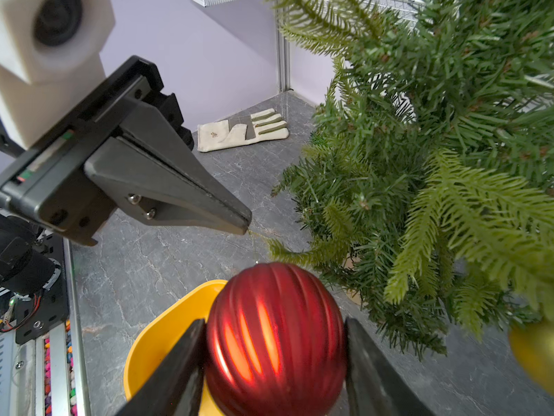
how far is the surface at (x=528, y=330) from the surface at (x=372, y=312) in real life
approximately 9 centimetres
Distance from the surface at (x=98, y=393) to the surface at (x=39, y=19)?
approximately 43 centimetres
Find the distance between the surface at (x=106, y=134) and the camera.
approximately 11 centimetres
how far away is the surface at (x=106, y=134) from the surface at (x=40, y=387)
approximately 44 centimetres
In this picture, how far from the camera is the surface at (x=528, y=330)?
approximately 16 centimetres
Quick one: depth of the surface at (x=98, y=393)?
approximately 32 centimetres
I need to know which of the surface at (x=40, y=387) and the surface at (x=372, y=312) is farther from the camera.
the surface at (x=40, y=387)
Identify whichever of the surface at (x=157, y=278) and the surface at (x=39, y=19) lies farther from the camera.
the surface at (x=157, y=278)
